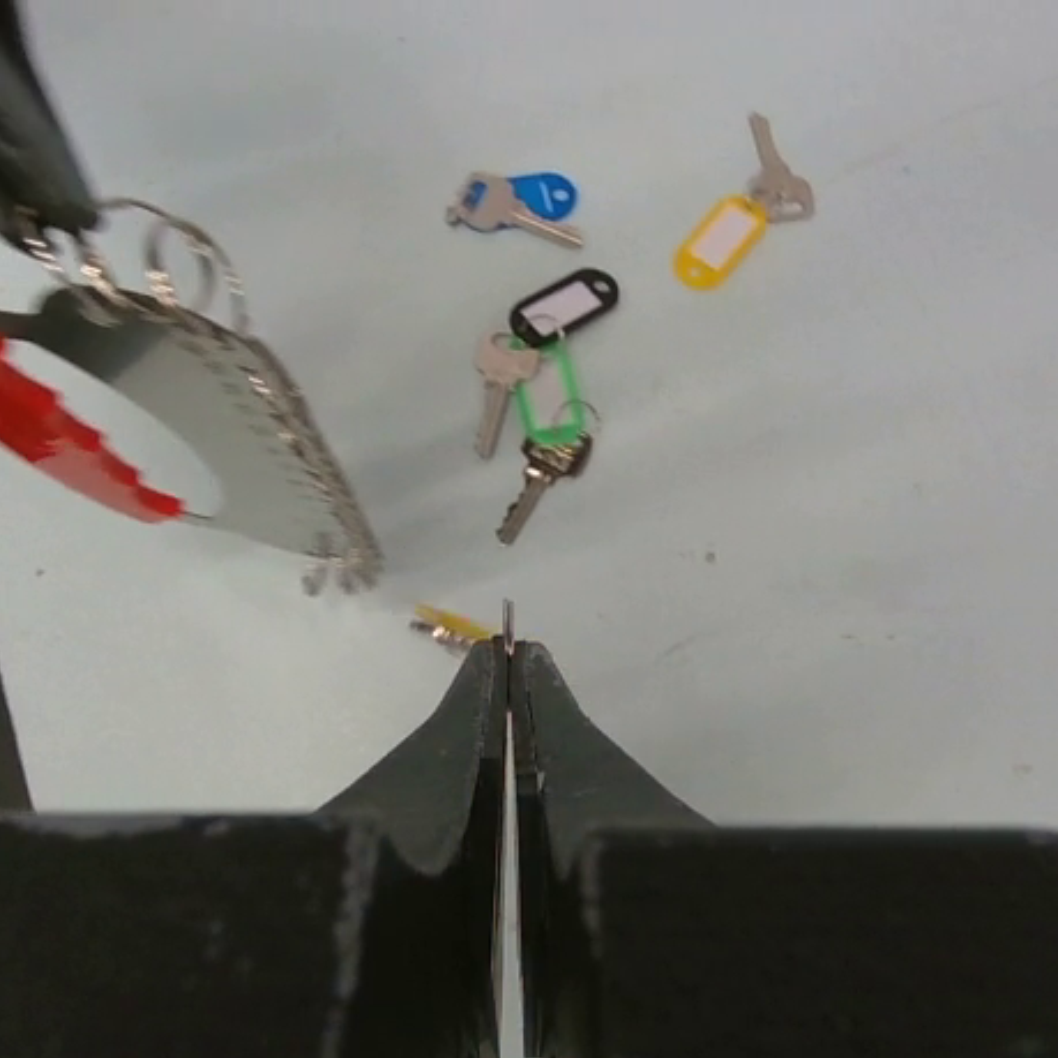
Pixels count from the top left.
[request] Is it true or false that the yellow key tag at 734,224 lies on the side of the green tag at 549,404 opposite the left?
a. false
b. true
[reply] b
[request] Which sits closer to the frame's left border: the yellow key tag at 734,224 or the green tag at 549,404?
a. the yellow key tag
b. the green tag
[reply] b
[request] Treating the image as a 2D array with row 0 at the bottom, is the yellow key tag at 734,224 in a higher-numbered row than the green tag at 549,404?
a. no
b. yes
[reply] b
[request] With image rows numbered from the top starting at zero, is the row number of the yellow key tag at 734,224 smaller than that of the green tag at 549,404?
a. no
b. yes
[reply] b
